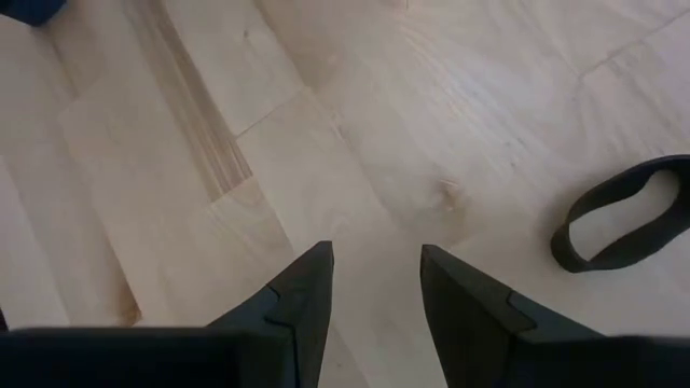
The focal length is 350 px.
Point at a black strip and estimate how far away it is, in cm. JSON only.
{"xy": [648, 238], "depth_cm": 12.3}
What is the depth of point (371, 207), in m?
0.158
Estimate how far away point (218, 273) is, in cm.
17.6
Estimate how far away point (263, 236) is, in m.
0.170
